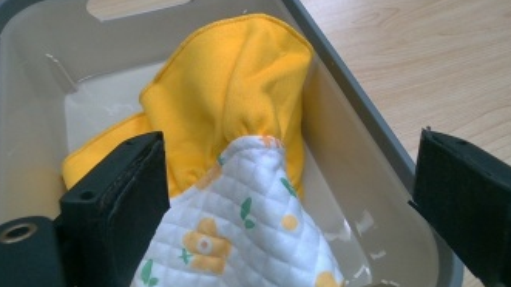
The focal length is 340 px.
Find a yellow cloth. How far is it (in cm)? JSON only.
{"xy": [223, 93], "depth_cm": 17.3}
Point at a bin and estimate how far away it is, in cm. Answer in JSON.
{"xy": [71, 59], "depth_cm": 26.9}
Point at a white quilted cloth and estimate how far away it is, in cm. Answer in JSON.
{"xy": [238, 259], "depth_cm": 16.4}
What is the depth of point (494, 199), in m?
0.07
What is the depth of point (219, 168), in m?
0.18
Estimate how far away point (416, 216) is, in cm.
16.2
